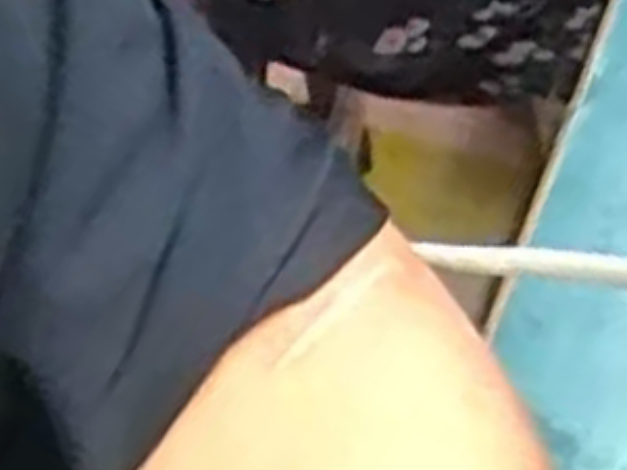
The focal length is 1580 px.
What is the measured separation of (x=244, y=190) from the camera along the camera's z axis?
0.333 m

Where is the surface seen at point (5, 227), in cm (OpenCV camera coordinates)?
(-5.3, -0.1, 29.0)

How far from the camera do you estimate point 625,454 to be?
15.59 inches

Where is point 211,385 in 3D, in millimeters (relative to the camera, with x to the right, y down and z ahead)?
(-20, 30, 322)

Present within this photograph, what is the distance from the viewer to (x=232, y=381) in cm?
32.1

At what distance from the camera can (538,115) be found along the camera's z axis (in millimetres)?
1058

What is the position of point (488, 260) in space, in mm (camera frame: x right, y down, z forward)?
(40, 6, 364)

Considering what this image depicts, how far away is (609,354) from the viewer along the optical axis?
414 mm

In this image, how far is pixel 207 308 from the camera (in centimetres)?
32.9

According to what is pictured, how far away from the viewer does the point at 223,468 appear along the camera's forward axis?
1.038 ft

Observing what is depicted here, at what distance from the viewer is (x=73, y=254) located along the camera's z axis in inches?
11.95

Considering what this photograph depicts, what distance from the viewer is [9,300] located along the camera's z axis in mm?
297
